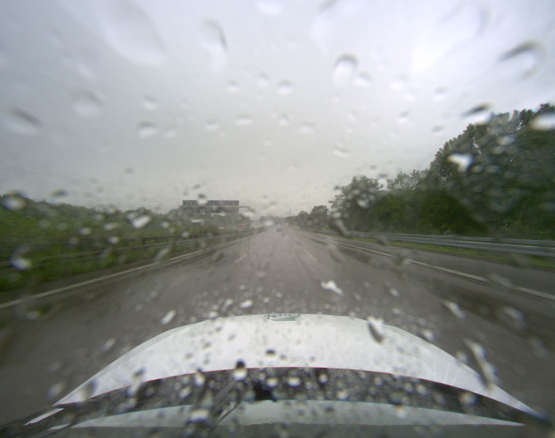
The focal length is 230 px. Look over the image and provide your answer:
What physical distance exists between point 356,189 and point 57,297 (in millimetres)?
58507

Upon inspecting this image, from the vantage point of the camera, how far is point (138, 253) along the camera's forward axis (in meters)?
11.2

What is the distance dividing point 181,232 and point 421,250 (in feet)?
60.5

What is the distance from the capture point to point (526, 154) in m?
21.0

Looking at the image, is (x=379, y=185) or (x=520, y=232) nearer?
(x=520, y=232)

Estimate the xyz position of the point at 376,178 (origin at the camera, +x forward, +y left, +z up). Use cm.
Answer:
(6309, -2683, 1083)

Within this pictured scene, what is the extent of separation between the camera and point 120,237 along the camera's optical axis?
11.1 meters

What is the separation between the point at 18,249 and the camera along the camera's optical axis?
679 centimetres

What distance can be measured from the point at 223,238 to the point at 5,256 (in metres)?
21.6

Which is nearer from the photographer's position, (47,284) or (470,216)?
(47,284)

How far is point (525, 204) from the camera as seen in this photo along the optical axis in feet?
66.4

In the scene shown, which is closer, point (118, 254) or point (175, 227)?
point (118, 254)

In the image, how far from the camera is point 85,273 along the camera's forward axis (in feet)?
25.8

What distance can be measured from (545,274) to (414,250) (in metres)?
6.97

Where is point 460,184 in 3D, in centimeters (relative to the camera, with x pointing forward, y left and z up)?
(2591, -2041, 376)

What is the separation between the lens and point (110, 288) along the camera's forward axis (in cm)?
921

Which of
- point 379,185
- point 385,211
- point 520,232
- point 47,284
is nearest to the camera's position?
point 47,284

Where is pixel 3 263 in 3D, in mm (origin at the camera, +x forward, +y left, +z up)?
(5998, 7018, -1135)

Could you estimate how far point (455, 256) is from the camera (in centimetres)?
1101

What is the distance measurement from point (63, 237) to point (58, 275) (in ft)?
5.66

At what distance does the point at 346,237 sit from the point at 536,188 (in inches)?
729

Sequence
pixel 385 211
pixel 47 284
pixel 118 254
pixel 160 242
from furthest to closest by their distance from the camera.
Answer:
pixel 385 211
pixel 160 242
pixel 118 254
pixel 47 284

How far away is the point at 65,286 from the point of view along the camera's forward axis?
7381 mm
